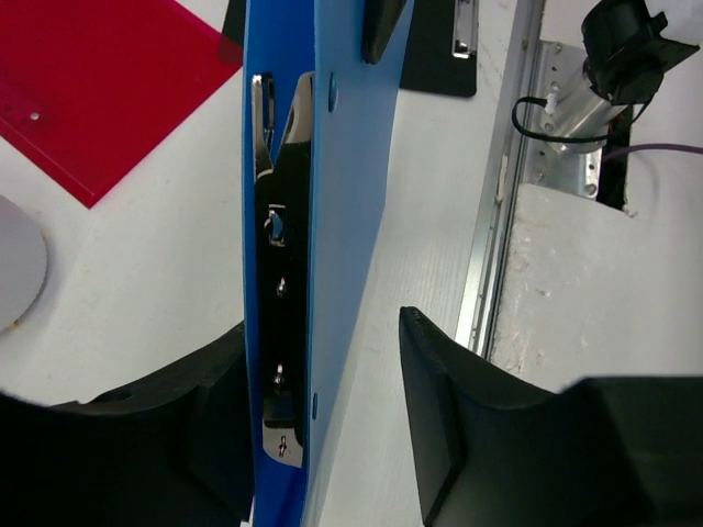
**Report the depth value at the surface at x=191, y=390. Answer in mm. A rough figure will do. Tell me briefly.**
Estimated at 77 mm.

**What's the camera depth reading for the surface at x=410, y=51? Answer in mm. A rough figure will do. Tell me briefly.**
518 mm from the camera.

**Where in the image do you see a metal clip, and how far from the camera (in mm)?**
x=275, y=275, 93 mm

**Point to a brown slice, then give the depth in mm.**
I can't see the brown slice here.

